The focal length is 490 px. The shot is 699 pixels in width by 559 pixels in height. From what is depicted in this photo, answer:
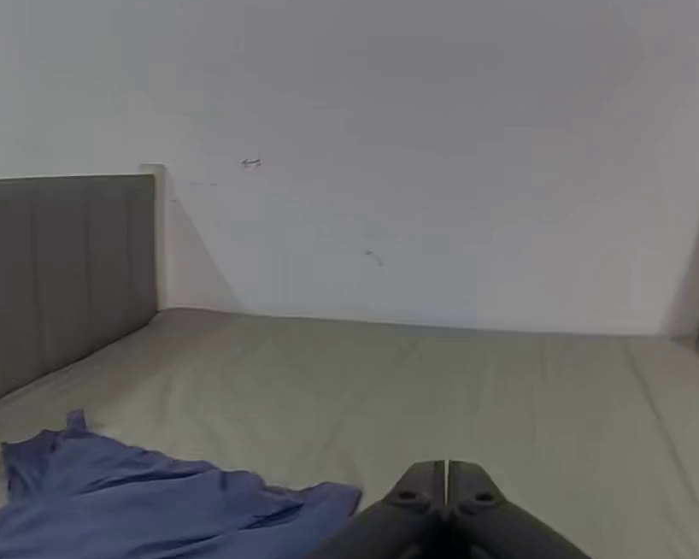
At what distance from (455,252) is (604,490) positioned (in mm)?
742

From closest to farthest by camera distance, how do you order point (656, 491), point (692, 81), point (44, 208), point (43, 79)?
point (656, 491) < point (44, 208) < point (692, 81) < point (43, 79)

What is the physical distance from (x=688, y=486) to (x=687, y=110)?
97.8cm

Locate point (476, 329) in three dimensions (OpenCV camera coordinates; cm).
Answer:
(31.5, 12.8, 118.6)

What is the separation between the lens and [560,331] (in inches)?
45.73

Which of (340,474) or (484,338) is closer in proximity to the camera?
(340,474)

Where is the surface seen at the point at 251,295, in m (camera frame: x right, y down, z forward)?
(-0.261, 0.043, 1.286)

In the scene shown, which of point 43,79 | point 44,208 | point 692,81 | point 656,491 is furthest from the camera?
point 43,79

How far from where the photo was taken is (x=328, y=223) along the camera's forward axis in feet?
3.980

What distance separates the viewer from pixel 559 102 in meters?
1.049

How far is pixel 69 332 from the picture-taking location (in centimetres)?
89.1

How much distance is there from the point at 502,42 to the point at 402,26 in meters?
0.247

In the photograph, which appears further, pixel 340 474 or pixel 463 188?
pixel 463 188

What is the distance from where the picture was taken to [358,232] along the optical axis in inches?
47.40

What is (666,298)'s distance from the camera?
43.18 inches

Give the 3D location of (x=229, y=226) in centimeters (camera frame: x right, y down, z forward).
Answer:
(-31.8, -13.4, 125.9)

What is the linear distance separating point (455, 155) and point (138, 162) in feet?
2.831

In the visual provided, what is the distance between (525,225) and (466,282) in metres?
0.207

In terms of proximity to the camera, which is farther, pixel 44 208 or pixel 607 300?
pixel 607 300

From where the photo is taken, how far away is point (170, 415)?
71.1 cm

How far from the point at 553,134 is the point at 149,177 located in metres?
1.017

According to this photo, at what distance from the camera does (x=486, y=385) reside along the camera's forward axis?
0.847 metres

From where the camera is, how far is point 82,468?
546 millimetres
